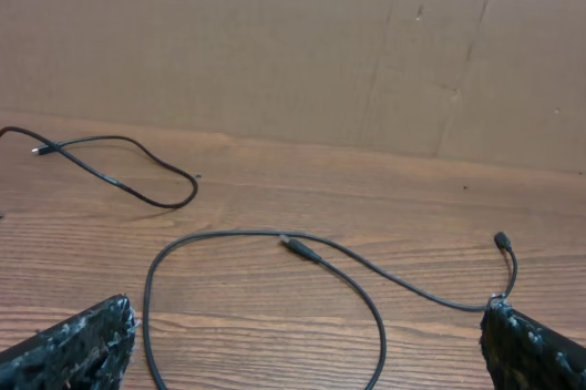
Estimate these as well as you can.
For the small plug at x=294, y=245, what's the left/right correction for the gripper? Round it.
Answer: 2 centimeters to the left
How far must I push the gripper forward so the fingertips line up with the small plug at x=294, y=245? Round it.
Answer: Approximately 24 centimeters
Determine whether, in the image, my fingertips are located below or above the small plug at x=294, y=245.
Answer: Below
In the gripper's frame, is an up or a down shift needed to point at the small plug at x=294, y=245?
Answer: Down
